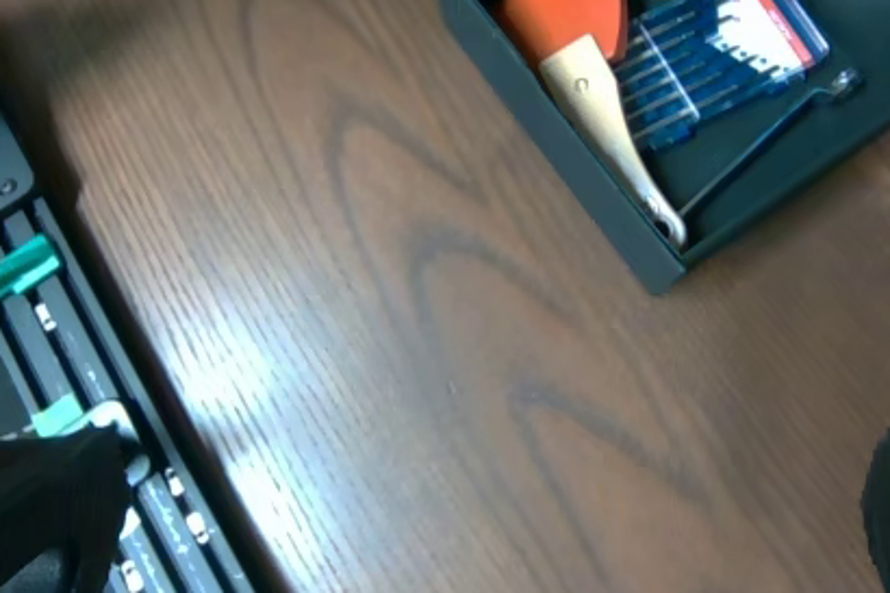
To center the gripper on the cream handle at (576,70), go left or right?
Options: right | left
right
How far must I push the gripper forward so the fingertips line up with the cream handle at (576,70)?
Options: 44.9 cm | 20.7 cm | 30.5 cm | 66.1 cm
30.5 cm
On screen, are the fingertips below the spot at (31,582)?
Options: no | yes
no
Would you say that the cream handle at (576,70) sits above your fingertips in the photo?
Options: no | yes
yes
